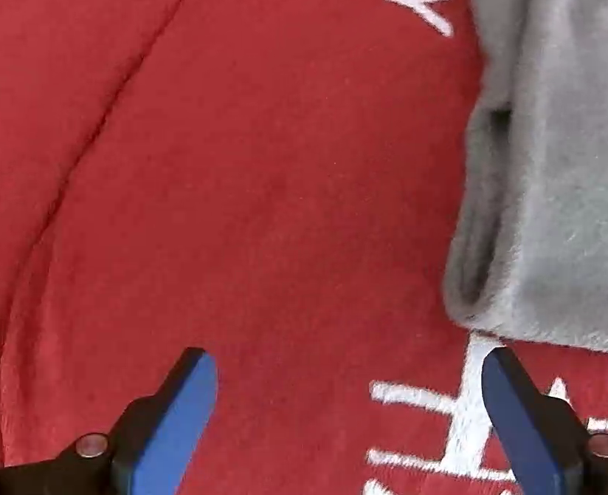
sensor-to-red cushion at [235, 172] distance: 17.5cm
measured depth of pixel [370, 219]: 17.2cm
pixel [239, 236] distance from lens: 17.0cm
distance between pixel [181, 272] and the red cushion at [235, 172]: 4.4cm
